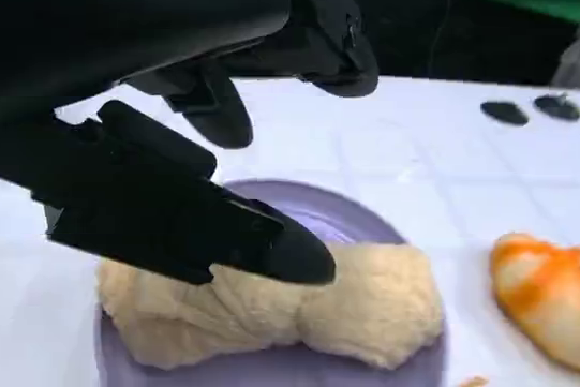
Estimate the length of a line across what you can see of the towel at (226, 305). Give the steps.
Real size ~ 17.7 cm
Endpoints: (102, 305), (441, 305)
Size in pixels = 441 - 102 = 339 px
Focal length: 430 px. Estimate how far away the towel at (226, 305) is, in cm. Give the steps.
Distance from the camera = focal length * real size / size in pixels = 430 * 17.7 / 339 = 22.5 cm
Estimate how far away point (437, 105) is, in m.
0.53
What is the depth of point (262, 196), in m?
0.33
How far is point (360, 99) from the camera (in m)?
0.52
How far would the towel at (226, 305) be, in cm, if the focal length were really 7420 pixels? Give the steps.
Distance from the camera = focal length * real size / size in pixels = 7420 * 17.7 / 339 = 387.4 cm
